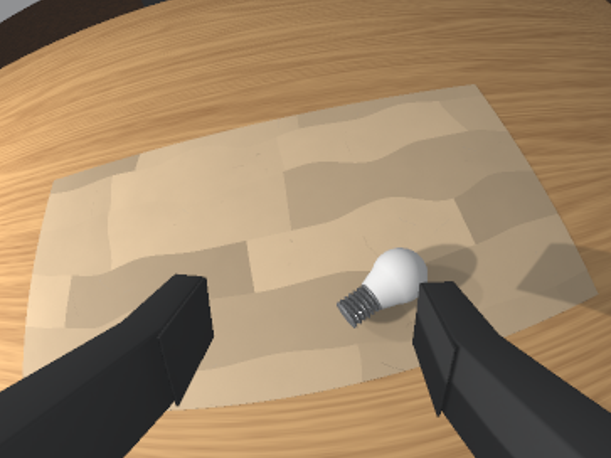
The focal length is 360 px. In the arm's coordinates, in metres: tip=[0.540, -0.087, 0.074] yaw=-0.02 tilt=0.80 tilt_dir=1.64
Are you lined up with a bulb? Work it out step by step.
Bulb: at (386, 285)
Spot straight below the gripper: (335, 360)
Gap right in the picture: about 0.027 m
Gap up in the picture: about 0.034 m
Picture right, in the arm's axes = (cos(yaw), sin(yaw)) = (cos(-0.02), sin(-0.02)) = (1.000, -0.020)
Picture up, in the arm's axes = (-sin(yaw), cos(yaw)) = (0.020, 1.000)
Move = gap right * picture right + gap up * picture up = 0.027 * (1.000, -0.020) + 0.034 * (0.020, 1.000) = (0.028, 0.033) m
Target = tip + move = (0.540, -0.087) + (0.028, 0.033) = (0.568, -0.054) m
Length of the move = sqrt(0.028^2 + 0.033^2) = 0.043 m
Lined up (within 0.02 m)? 0.043 >= 0.02, so no
